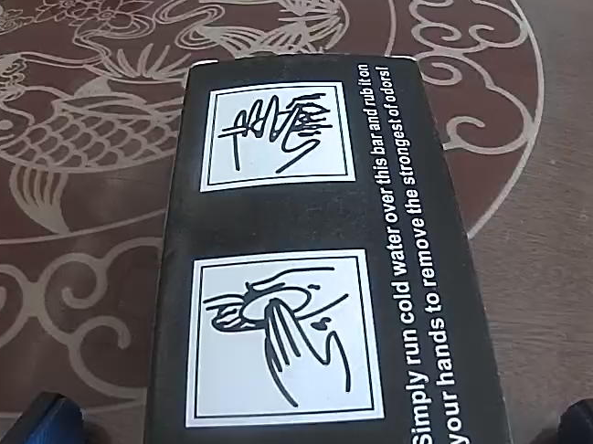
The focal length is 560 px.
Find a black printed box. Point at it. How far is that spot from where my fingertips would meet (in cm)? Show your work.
Where the fingertips would meet: at (321, 391), depth ≈ 12.9 cm
Black printed box: at (325, 364), depth ≈ 8.5 cm
Ahead = object depth − fingertip depth = 8.5 − 12.9 = -4.4 cm
Right of the fingertips ≈ 0.0 cm
Down from the fingertips ≈ -1.7 cm
Total distance = √(ahead² + right² + down²) = √((-4.4)² + 0.0² + (-1.7)²) = 4.7 cm
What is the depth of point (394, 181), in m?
0.11
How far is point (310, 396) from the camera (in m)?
0.08
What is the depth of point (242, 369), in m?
0.09
